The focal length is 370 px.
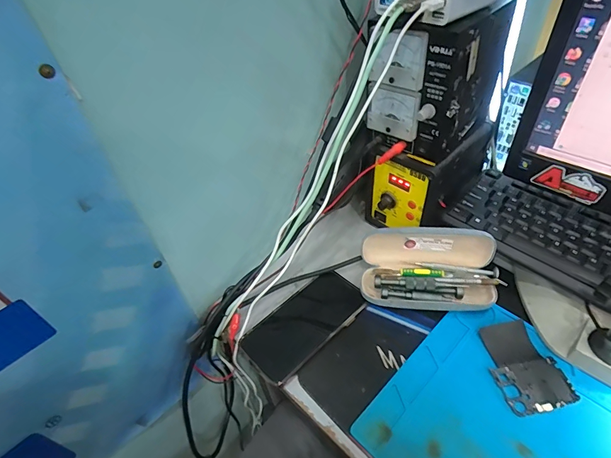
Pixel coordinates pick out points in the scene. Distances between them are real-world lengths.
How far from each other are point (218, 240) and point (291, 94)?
19.9 centimetres

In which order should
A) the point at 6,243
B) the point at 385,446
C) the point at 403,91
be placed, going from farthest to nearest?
the point at 403,91 > the point at 385,446 > the point at 6,243

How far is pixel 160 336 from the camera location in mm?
438

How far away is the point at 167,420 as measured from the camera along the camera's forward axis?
52.1 centimetres

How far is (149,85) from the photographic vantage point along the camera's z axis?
28.4 cm

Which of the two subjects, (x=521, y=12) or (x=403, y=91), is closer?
(x=403, y=91)

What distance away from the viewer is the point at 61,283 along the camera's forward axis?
32.5cm

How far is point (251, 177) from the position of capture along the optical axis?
455 mm

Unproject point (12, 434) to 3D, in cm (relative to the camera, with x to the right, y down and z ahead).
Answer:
(-28.2, 19.8, 35.2)

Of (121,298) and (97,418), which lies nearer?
(121,298)

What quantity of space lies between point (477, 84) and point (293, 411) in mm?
541

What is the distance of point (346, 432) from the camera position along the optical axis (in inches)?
14.27

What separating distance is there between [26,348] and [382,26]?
430 millimetres

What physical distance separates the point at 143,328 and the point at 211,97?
0.862 feet

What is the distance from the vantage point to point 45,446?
1.274 feet

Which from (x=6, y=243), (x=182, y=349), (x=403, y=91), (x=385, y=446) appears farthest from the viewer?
(x=182, y=349)

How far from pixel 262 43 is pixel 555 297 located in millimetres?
434

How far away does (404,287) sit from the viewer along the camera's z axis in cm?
45.0

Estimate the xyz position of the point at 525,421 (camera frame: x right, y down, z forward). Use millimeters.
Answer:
(212, 186, 354)

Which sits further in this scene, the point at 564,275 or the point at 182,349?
the point at 182,349

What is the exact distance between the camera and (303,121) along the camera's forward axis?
0.47 meters

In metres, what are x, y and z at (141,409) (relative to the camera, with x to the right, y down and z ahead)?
(-0.212, 0.233, 0.472)

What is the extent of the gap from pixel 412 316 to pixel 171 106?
348 mm
